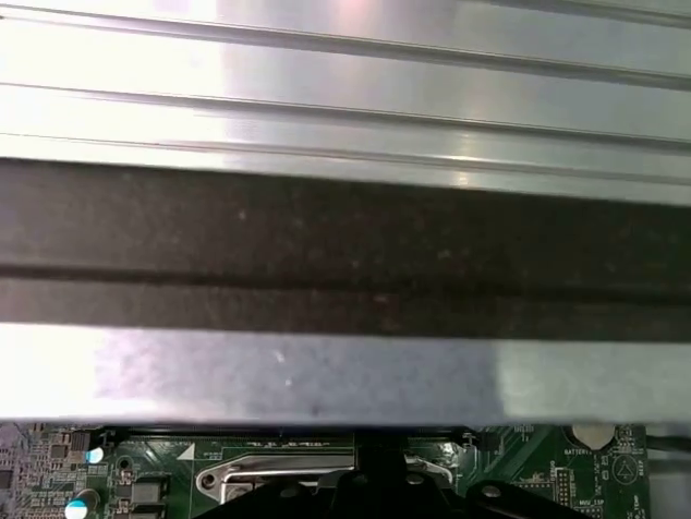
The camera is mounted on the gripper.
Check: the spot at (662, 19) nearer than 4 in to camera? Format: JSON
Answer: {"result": false}
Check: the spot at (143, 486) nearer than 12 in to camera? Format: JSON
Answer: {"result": true}
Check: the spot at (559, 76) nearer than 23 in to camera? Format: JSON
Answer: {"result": true}
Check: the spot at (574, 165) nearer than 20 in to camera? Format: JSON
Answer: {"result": true}
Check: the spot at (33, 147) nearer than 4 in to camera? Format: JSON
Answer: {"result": false}
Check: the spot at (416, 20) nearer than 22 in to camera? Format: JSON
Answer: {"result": true}
